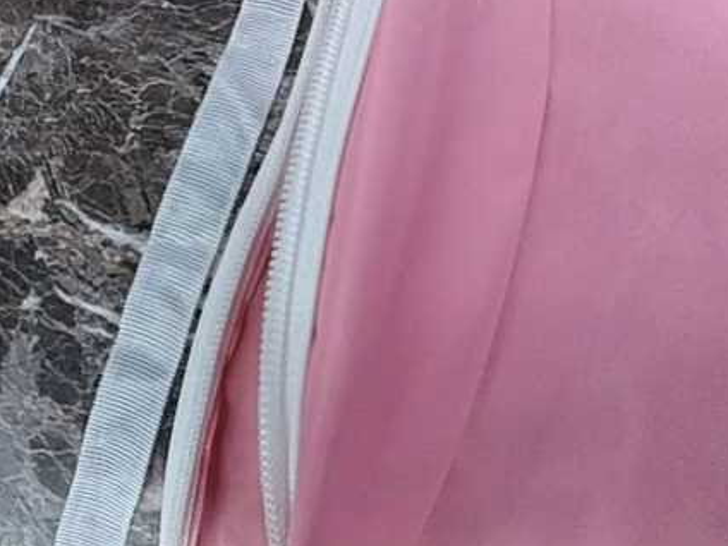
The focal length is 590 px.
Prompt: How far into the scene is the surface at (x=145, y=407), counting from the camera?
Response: 143 millimeters.

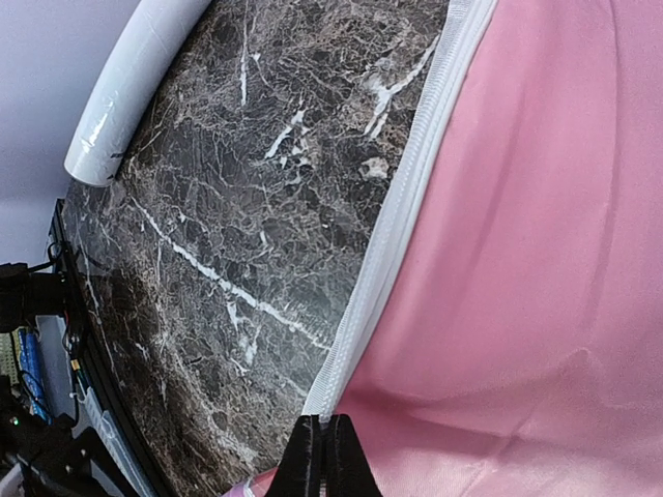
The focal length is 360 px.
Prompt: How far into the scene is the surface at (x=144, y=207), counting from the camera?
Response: 312 millimeters.

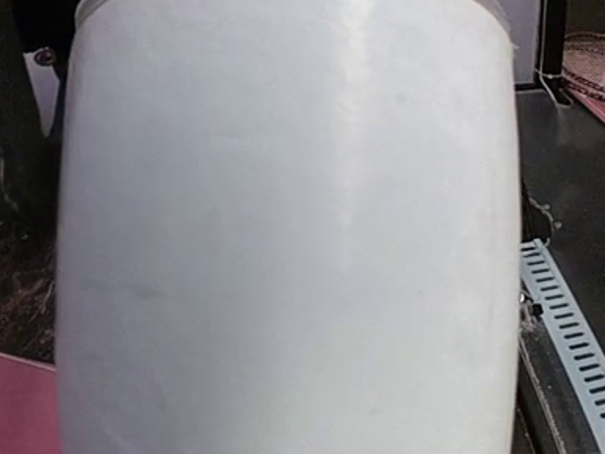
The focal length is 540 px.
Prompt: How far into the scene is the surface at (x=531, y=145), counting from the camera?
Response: 620 millimeters.

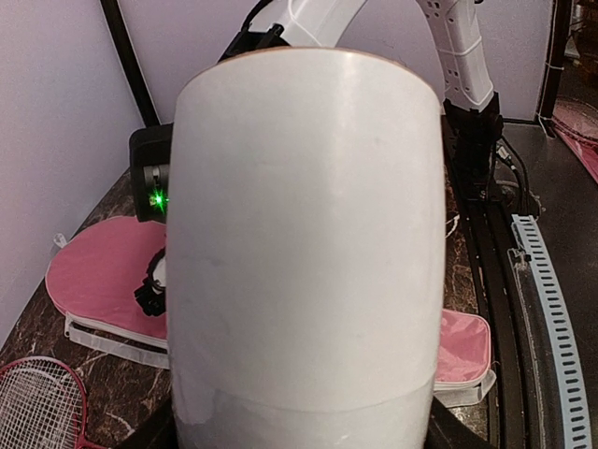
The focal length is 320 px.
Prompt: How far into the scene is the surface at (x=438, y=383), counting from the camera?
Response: 257 millimeters.

